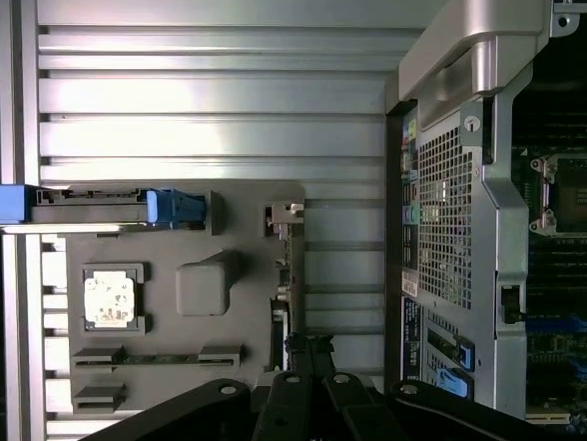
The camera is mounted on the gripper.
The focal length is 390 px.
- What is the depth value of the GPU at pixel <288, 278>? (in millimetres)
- 286 mm
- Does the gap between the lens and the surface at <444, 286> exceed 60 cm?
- no
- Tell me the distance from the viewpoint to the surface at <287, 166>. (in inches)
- 14.3 in
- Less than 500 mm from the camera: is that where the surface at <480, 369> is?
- yes
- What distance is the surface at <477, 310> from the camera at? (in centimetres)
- 21.8 cm
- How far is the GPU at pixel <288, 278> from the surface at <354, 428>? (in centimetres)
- 20.7 cm
